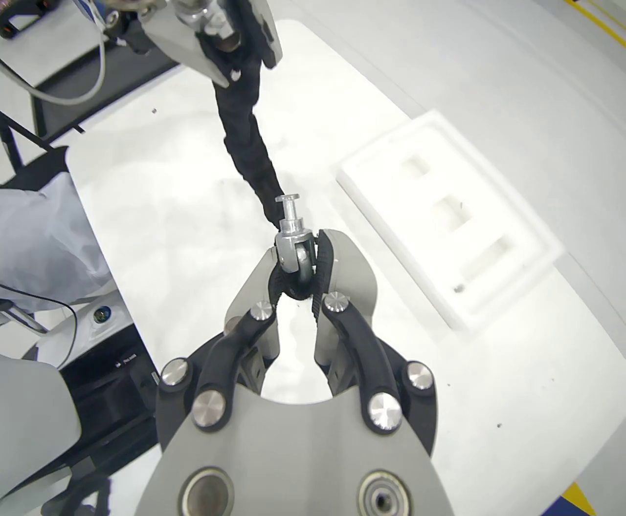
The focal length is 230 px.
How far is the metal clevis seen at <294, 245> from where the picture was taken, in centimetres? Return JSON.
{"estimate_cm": 11.3}
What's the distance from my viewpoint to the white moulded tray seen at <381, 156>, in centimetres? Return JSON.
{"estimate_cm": 38.6}
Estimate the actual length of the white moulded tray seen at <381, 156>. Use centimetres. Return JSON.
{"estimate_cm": 32.1}
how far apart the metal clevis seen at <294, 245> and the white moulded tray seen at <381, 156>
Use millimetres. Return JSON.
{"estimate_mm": 339}
